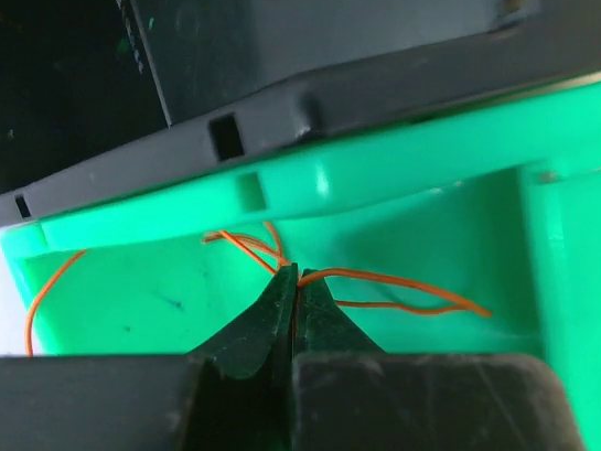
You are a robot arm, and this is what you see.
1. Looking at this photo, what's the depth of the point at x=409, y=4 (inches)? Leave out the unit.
4.8
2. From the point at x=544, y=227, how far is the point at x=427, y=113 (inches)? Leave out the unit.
1.4
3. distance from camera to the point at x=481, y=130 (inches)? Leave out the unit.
2.6
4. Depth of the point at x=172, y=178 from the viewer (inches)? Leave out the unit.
3.2
